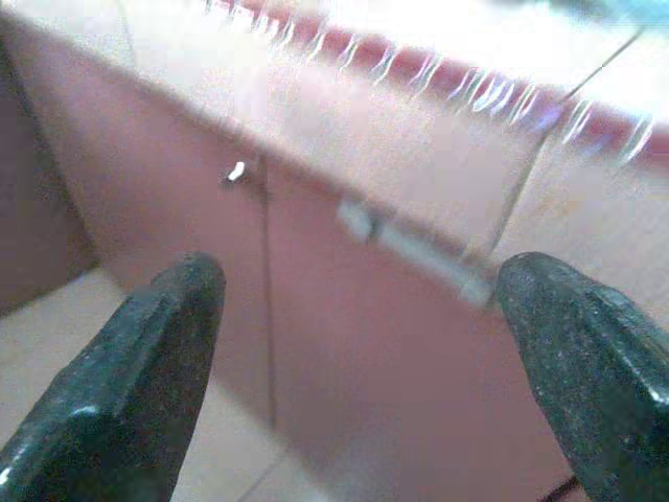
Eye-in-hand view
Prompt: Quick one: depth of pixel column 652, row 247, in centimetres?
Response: Close to 14.3cm.

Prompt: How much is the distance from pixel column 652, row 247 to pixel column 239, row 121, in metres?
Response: Somewhere around 0.224m.

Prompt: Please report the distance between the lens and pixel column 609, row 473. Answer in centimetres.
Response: The depth is 6.5cm.

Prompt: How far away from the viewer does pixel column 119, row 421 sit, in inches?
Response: 2.2in, roughly.

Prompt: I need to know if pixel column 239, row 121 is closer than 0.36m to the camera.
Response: yes

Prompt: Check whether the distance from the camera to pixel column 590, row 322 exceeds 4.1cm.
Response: yes

